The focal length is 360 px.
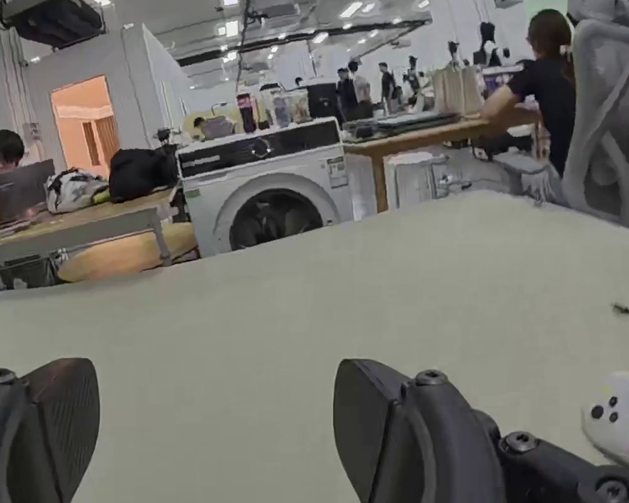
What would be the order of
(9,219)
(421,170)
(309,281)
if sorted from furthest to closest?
(421,170), (9,219), (309,281)

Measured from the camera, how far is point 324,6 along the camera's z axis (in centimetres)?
720.5

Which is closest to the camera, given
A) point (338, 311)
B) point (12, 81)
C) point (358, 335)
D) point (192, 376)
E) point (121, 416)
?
point (121, 416)

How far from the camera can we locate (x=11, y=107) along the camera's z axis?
388.5 centimetres

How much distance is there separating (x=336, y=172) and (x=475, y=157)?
3.396 meters

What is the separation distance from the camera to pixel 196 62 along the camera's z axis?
6898 millimetres

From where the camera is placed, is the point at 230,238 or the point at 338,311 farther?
the point at 230,238

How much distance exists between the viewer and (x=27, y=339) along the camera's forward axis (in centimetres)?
55.7

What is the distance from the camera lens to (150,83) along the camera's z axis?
5.069 metres

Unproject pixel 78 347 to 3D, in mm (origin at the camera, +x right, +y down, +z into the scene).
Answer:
(-406, 186, 533)

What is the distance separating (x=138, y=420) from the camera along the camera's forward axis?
1.219 feet

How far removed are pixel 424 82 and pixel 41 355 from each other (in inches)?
258.51

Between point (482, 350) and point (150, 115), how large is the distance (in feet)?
19.988

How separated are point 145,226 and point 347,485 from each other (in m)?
1.118

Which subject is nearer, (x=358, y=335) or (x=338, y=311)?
(x=358, y=335)

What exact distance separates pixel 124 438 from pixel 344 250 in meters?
0.600

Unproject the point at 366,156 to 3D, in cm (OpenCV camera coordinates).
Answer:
(20.1, -34.0, 129.8)

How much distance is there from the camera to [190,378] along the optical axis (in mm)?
451

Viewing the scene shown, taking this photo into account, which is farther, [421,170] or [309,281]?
[421,170]

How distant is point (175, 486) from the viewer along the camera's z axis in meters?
0.288

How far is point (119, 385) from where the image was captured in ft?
1.435

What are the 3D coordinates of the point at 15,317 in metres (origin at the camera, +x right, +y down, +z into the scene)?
(-0.708, 0.191, 0.659)

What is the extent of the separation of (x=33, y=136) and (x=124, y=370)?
245.36 inches
